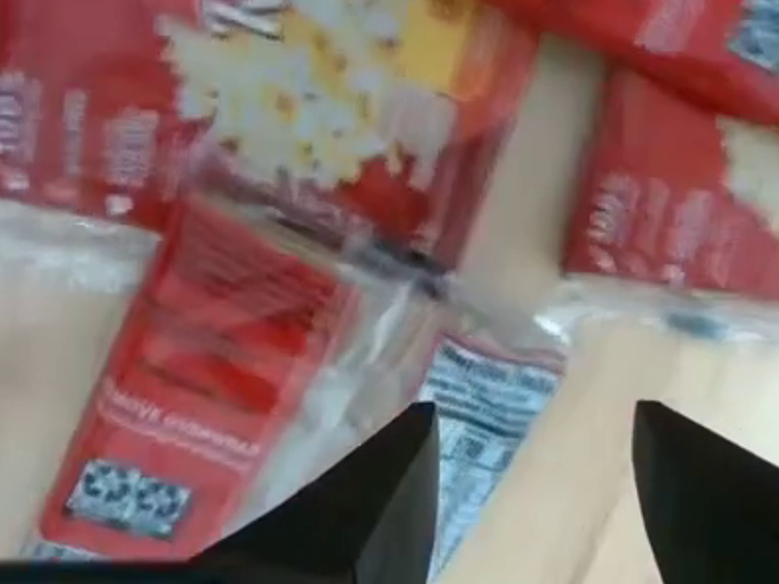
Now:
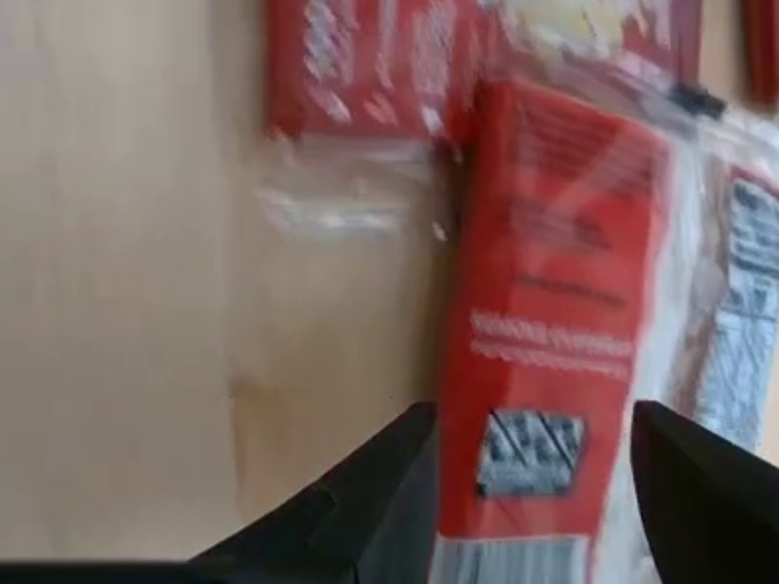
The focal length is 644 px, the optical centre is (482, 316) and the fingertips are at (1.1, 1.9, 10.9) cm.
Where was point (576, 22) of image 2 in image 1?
[297, 153]
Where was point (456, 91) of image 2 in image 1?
[155, 186]
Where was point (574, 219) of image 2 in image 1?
[212, 331]
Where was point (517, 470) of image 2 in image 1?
[112, 507]
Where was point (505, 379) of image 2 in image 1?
[110, 436]
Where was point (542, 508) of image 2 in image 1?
[135, 542]
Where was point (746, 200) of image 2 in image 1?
[457, 359]
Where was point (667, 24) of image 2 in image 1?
[430, 171]
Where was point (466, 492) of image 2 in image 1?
[55, 509]
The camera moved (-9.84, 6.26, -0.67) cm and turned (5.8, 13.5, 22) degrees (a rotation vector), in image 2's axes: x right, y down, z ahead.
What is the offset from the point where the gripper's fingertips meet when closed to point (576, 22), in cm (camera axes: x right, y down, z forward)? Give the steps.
In image 1: (297, 153)
Lens distortion: small
With the camera's turn undone = (297, 153) rotated by (-5.8, -13.5, -22) degrees = (83, 324)
Shift in x = 83 - 576 = -493 px
Pixels from centre = 83 - 482 = -399 px
Depth = (focal length · move right - pixels from centre · move ahead) / shift = (644 · (-9.84) - (-399) · (-0.67)) / (-493) = (-6336.96 - 267.33) / (-493) = -6604.29 / (-493) = 13.4 cm
Right of the camera = (x - centre x) · depth / focal length = (576 - 482) · 13.4 / 644 = 2.0 cm
Down from the camera = (y - centre y) · depth / focal length = (22 - 316) · 13.4 / 644 = -6.1 cm
From the fingertips = (right, down, depth) - fingertips = (2.0, -6.1, 13.4) - (1.1, 1.9, 10.9) = (0.9, -8.0, 2.5) cm
Between the fingers? no
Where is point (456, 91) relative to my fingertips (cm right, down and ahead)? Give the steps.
In image 1: (155, 186)
Lens distortion: small
With the camera's turn undone = (155, 186) rotated by (-5.8, -13.5, -22) degrees = (-78, 420)
Shift in x = -78 - 456 = -534 px
Pixels from centre = -78 - 482 = -560 px
Depth = (focal length · move right - pixels from centre · move ahead) / shift = (644 · (-9.84) - (-560) · (-0.67)) / (-534) = (-6336.96 - 375.2) / (-534) = -6712.16 / (-534) = 12.6 cm
Right of the camera = (x - centre x) · depth / focal length = (456 - 482) · 12.6 / 644 = -0.5 cm
Down from the camera = (y - centre y) · depth / focal length = (91 - 316) · 12.6 / 644 = -4.4 cm
From the fingertips = (right, down, depth) - fingertips = (-0.5, -4.4, 12.6) - (1.1, 1.9, 10.9) = (-1.6, -6.3, 1.7) cm
Between the fingers? no
